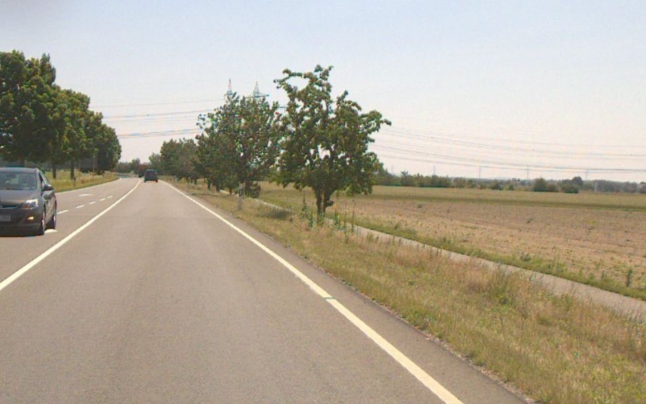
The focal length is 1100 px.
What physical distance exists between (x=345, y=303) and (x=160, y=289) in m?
2.68

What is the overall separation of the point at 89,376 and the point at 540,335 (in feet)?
16.3

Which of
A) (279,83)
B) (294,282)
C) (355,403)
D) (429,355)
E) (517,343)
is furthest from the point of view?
(279,83)

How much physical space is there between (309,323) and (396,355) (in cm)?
200

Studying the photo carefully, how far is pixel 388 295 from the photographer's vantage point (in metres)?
13.7

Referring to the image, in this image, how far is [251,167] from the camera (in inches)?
2824

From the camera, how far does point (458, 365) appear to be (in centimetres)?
906

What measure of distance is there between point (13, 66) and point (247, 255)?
196 ft

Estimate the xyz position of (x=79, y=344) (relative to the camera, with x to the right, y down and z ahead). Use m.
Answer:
(-2.13, 1.19, 9.50)

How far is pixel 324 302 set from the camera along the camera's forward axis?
13083mm

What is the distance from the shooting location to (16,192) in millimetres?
25454

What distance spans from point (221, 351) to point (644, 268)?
29.7 meters

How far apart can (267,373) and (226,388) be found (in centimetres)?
65

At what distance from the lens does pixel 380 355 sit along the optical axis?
939cm

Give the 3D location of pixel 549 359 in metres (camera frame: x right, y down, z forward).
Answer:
(1.85, 1.23, 9.39)

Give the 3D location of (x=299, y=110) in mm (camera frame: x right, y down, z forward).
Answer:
(-871, -3209, 40423)

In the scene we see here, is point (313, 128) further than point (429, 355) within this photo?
Yes

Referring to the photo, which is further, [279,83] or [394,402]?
[279,83]

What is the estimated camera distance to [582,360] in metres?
9.48

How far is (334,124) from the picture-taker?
133 ft

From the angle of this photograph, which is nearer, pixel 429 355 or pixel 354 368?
pixel 354 368

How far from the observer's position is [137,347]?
31.4ft

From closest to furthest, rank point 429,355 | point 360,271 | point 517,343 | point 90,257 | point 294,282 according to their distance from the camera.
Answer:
point 429,355 → point 517,343 → point 294,282 → point 360,271 → point 90,257
